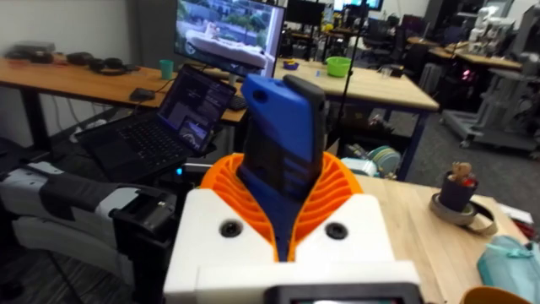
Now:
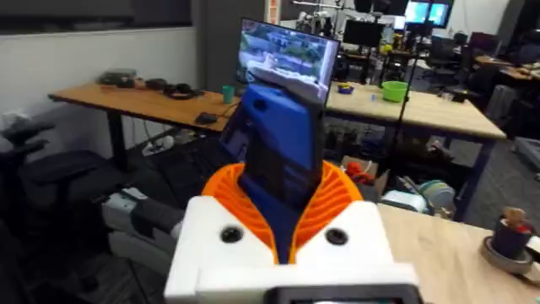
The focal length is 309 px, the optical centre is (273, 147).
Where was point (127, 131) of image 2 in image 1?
[49, 113]
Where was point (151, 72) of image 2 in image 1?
[74, 47]
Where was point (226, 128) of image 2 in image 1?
[165, 101]
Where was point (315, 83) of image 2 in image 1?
[261, 53]
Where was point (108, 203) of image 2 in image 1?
[7, 181]
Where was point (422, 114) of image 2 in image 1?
[364, 88]
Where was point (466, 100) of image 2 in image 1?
[402, 76]
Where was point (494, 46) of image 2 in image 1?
[423, 28]
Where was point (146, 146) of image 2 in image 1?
[74, 131]
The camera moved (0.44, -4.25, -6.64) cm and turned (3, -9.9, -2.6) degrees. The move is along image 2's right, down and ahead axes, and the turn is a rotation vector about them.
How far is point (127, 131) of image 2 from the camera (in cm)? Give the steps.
Same point in image 1: (49, 113)
Lens distortion: small
Without the rotation = (49, 113) rotated by (-3, 9.9, 2.6) degrees = (124, 124)
Shift in y = 124 − 131 = -7 px, too small to triangulate
Depth ≈ 274.8 cm
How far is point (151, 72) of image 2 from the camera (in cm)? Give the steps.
Same point in image 1: (74, 47)
Lens distortion: small
Without the rotation = (74, 47) rotated by (-3, 9.9, 2.6) degrees = (149, 65)
Shift in y = 65 − 72 = -7 px, too small to triangulate
Depth ≈ 282.8 cm
